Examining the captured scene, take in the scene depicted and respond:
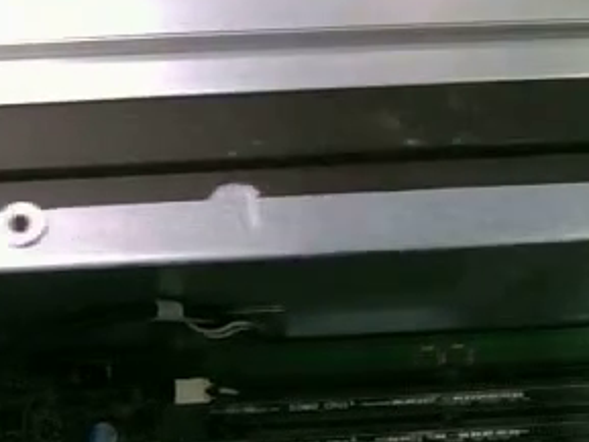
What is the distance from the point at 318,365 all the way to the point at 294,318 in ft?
0.055

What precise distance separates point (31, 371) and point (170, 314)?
0.210 feet

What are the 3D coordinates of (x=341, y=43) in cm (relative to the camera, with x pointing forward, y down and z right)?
(27.5, -6.0, 1.6)

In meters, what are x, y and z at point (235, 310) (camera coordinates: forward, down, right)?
(0.215, 0.024, -0.015)

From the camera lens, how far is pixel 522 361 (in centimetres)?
22.7

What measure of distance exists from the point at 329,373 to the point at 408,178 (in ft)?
0.496

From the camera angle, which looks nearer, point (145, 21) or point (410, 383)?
point (410, 383)

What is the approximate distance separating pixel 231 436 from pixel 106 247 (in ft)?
0.481

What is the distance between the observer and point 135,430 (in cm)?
23.2

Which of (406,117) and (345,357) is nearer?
(406,117)

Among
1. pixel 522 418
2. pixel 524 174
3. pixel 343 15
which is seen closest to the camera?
pixel 524 174

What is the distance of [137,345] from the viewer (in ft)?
0.761

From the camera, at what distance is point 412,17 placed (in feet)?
0.908

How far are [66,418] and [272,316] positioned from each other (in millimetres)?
66

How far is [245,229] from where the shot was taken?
0.088 m

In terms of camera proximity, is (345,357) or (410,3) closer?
(345,357)

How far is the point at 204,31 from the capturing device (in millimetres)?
279

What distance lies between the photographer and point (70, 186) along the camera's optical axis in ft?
0.298

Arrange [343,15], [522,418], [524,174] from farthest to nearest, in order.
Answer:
[343,15], [522,418], [524,174]

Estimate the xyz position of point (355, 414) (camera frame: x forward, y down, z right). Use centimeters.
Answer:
(22.7, 5.5, 1.7)

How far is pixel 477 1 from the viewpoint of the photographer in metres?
0.277

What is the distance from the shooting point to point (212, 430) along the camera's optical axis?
8.63 inches
